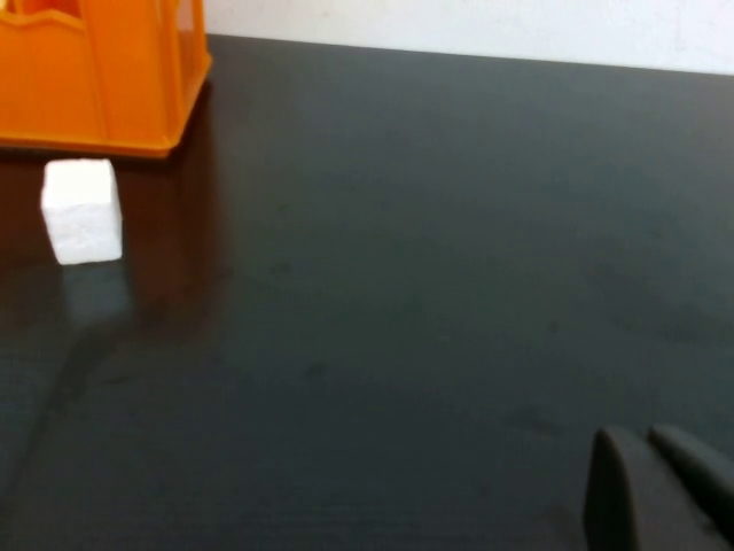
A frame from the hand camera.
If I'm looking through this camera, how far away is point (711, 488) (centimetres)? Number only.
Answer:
9.4
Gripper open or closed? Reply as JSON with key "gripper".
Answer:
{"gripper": "closed"}
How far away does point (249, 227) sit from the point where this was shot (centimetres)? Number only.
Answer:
35.4
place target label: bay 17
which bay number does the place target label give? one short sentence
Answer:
The label gives bay 17.
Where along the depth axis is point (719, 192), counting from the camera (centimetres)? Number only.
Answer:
43.0
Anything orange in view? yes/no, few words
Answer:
Yes, top left.
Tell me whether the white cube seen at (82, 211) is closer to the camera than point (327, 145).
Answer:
Yep.
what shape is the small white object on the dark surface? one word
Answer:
cube
